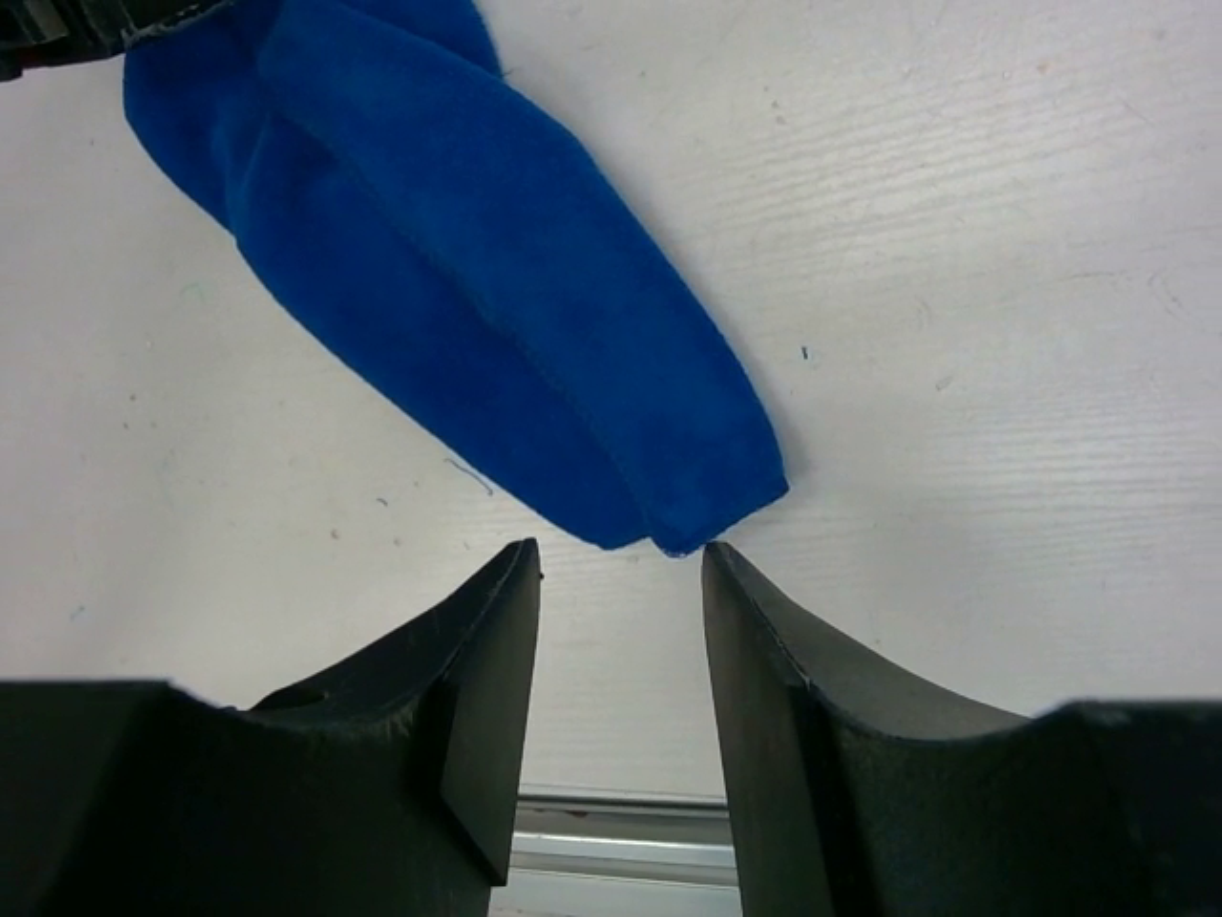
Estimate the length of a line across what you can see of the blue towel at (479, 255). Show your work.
Real size: about 11.7 cm
Edge pixels: (344, 360), (594, 166)
Apparent size = sqrt((594 - 344)^2 + (360 - 166)^2) = 316 px
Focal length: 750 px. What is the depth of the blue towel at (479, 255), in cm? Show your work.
Depth = focal length * real size / apparent size = 750 * 11.7 / 316 = 27.8 cm
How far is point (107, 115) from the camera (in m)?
0.319
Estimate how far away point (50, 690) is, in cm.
3.4
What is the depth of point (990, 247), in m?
0.221
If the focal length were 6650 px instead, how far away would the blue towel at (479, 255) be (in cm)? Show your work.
Depth = focal length * real size / apparent size = 6650 * 11.7 / 316 = 246.2 cm
